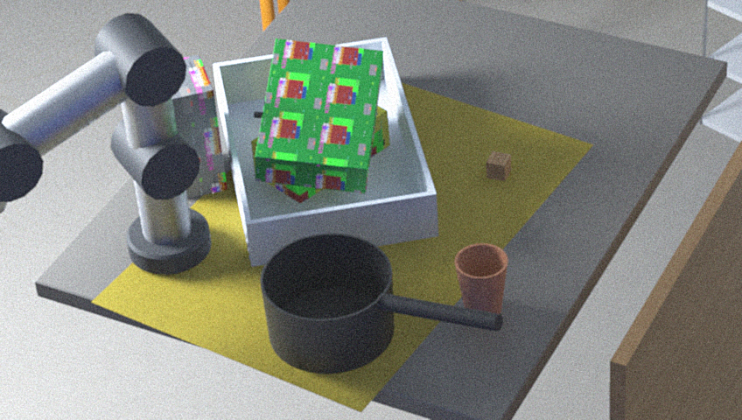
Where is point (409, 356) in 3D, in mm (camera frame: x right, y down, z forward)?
(50, 189, 2777)

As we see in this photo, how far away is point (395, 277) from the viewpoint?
2896mm

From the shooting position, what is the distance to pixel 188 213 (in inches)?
115.28

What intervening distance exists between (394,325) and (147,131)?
408 millimetres

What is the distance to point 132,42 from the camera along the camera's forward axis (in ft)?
8.944

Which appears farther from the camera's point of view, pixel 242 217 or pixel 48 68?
pixel 48 68

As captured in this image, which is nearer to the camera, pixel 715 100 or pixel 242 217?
pixel 242 217

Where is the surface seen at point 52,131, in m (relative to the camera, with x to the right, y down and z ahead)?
(-0.402, -0.099, 2.716)

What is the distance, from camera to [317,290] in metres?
2.880

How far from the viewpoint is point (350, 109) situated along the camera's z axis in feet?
9.755

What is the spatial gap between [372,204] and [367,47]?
0.377m

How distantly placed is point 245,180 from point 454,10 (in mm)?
511

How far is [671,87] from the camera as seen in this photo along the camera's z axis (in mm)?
3187

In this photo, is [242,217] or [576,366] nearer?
[242,217]

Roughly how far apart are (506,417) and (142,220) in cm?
58.4

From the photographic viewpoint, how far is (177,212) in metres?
2.897

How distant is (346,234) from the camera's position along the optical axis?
2.824m
